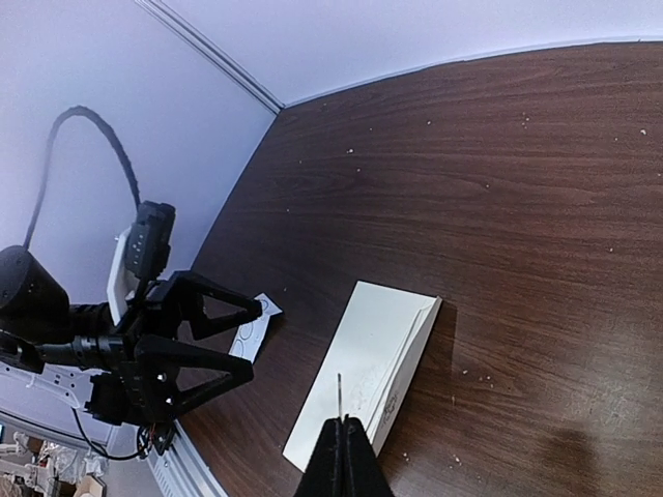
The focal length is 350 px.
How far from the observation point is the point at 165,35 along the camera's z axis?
0.675 metres

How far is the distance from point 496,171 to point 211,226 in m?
0.678

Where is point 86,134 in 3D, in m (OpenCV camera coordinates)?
(-0.535, -0.240, 0.595)

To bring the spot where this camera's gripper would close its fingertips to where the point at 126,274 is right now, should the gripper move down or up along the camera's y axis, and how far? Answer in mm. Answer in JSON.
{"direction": "up", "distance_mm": 34}

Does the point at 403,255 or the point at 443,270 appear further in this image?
the point at 403,255

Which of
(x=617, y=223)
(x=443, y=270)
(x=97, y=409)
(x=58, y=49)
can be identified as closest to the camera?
(x=617, y=223)

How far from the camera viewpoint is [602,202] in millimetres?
250

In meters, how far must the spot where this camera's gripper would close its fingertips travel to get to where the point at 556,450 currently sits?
0.211

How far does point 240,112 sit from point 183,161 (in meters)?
0.204

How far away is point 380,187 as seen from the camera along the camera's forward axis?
1.489 feet

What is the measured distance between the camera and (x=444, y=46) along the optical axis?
1.602 ft

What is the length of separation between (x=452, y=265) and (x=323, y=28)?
0.505 meters

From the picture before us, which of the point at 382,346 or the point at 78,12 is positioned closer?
the point at 382,346

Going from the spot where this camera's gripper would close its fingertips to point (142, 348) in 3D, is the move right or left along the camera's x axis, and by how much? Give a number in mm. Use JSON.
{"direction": "left", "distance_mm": 123}

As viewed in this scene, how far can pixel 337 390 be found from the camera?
344mm

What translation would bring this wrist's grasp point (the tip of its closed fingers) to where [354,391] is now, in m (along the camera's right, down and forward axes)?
(0.017, 0.089, 0.236)

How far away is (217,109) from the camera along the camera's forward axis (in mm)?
800

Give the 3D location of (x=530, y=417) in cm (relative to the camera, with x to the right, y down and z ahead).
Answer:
(14.8, 13.0, 21.7)

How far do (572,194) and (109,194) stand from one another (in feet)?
2.650

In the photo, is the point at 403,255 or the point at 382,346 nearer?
the point at 382,346

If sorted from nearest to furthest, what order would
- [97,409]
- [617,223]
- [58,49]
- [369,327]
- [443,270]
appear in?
[617,223] < [443,270] < [369,327] < [97,409] < [58,49]

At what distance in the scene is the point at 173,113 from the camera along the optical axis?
727mm

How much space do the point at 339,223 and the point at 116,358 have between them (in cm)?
33.3

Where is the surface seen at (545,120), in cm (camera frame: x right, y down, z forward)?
(23.4, -14.0, 32.8)

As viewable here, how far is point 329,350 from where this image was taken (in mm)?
379

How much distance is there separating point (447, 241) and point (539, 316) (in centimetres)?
12.7

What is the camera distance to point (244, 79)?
32.05 inches
